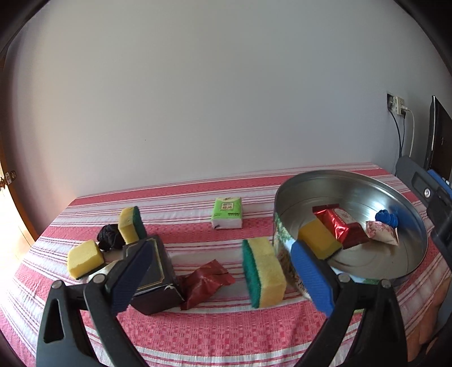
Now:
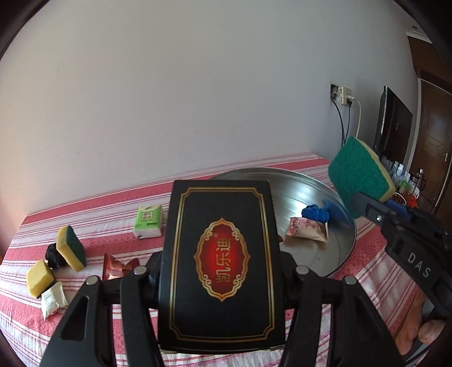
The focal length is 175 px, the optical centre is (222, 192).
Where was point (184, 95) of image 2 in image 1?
[261, 93]
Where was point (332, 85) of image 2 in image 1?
[388, 95]
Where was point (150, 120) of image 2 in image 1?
[226, 114]
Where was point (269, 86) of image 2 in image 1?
[337, 92]
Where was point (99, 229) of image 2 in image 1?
[166, 217]
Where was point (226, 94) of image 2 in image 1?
[300, 96]
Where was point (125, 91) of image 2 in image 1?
[200, 82]
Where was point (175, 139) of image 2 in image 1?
[250, 136]
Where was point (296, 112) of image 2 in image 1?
[360, 120]
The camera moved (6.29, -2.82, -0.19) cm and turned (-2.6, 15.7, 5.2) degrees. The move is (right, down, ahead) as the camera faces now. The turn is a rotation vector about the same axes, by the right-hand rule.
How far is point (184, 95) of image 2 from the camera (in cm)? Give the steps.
Match in image 1: (261, 93)
Lens distortion: too large to triangulate
Depth by eye ≈ 37.6 cm
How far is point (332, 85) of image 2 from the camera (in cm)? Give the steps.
Match in image 1: (388, 95)
Lens distortion: too large to triangulate
Depth by eye ≈ 49.4 cm
